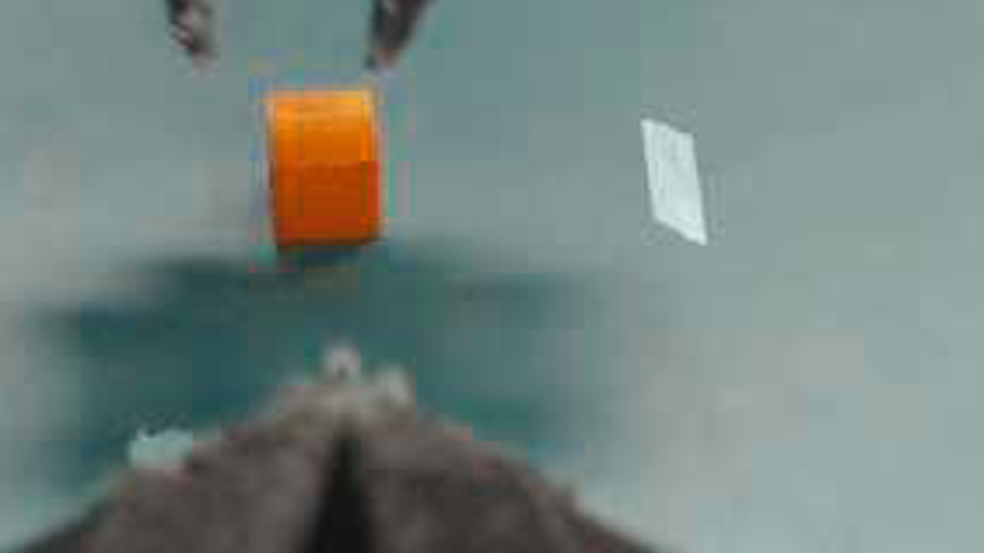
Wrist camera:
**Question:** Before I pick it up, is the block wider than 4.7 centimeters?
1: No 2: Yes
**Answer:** 1: No

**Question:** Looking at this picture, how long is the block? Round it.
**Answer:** 4 centimeters.

